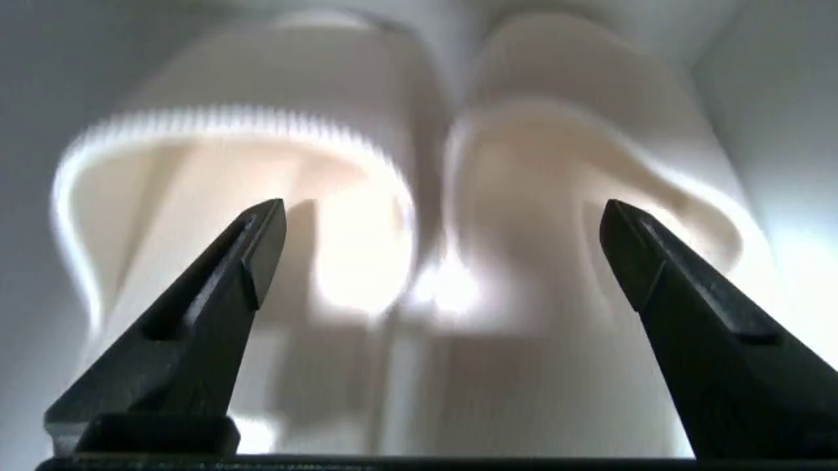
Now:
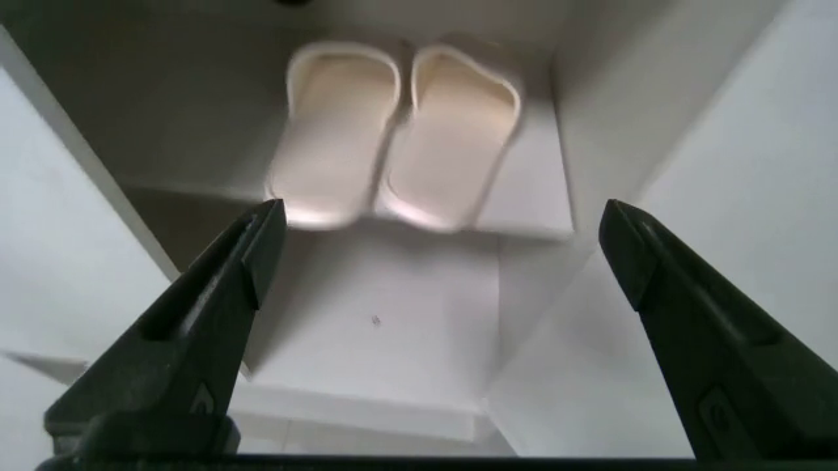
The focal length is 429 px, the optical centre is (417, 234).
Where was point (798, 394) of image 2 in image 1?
on the gripper
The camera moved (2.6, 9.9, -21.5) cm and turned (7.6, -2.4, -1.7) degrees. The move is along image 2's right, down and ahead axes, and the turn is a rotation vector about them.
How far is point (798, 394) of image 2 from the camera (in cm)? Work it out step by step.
Same point in image 1: it moves with the camera, so can't triangulate
Depth ≈ 6.7 cm
